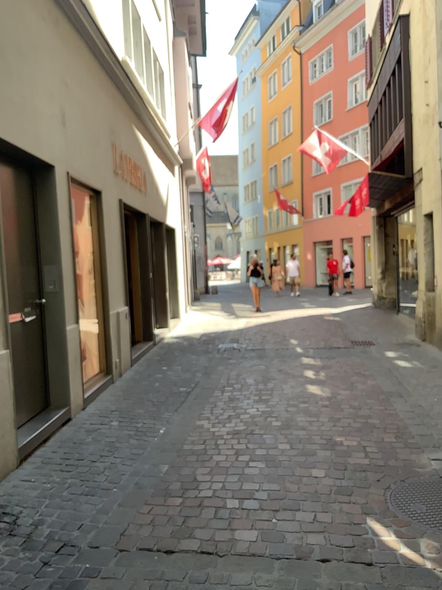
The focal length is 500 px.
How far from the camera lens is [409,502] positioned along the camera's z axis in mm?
2871

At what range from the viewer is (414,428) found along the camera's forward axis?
409 centimetres

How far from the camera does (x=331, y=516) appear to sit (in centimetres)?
271

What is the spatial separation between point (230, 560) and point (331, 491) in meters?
0.91

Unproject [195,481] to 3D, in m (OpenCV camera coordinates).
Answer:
(-0.17, 1.21, 3.20)

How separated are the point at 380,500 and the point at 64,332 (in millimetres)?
3041

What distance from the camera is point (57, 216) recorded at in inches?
175

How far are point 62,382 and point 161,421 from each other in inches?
39.0

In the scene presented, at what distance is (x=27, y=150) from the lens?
3.87 metres

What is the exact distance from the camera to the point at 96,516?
9.30 ft

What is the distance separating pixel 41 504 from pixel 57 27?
13.8 ft

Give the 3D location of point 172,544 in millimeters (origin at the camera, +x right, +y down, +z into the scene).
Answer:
(-248, 1259, 2506)

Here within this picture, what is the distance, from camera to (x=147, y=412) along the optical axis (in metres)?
4.78

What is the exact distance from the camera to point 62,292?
14.9 ft

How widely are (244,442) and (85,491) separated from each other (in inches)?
49.5

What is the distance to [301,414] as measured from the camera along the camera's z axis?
4504 millimetres

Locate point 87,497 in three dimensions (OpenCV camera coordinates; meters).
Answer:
(-0.82, 1.25, 3.06)
